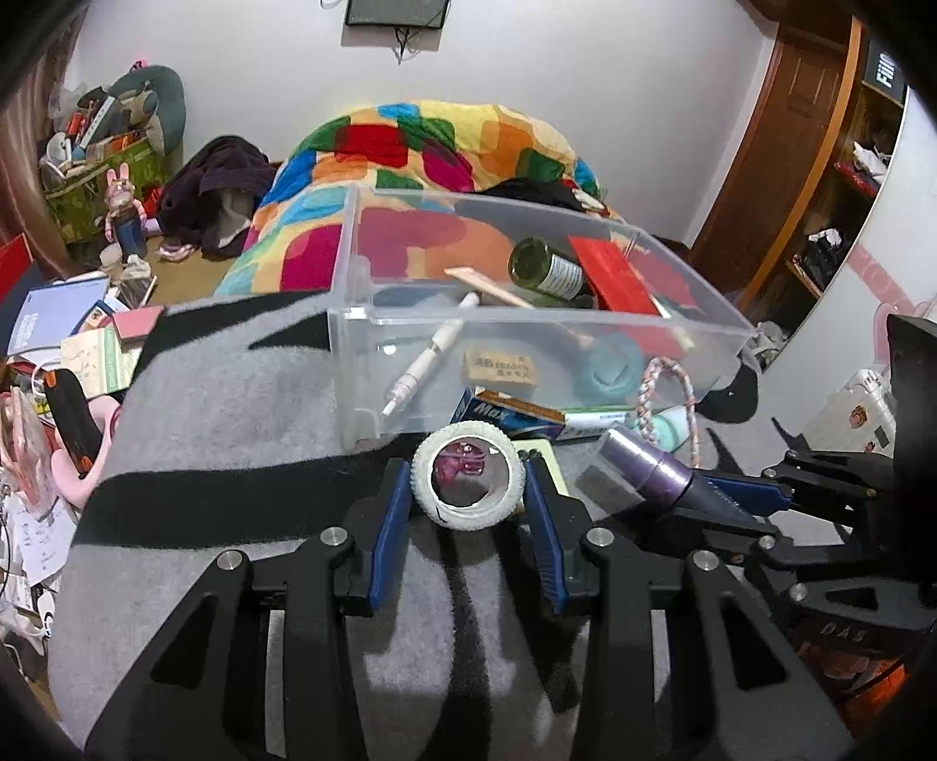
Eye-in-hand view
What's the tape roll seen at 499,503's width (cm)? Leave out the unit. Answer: 3.7
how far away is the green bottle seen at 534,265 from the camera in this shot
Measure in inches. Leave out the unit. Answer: 9.9
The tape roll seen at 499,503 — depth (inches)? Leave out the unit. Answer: 4.4
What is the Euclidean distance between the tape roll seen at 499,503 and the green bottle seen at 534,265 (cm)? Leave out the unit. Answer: 18.9
